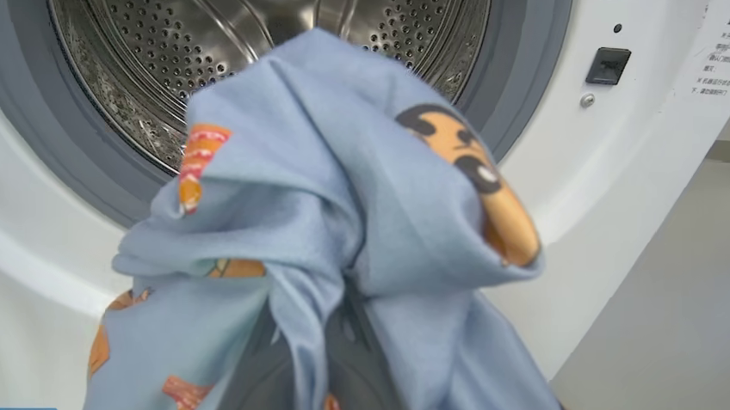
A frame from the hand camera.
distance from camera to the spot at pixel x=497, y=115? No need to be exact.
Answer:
approximately 27 centimeters
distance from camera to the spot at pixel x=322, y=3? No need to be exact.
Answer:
approximately 54 centimeters
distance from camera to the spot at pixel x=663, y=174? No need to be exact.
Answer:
approximately 30 centimeters
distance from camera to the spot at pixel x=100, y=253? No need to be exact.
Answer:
approximately 28 centimeters
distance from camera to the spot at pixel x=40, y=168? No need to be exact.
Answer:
approximately 24 centimeters
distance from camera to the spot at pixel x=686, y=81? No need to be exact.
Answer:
approximately 26 centimeters
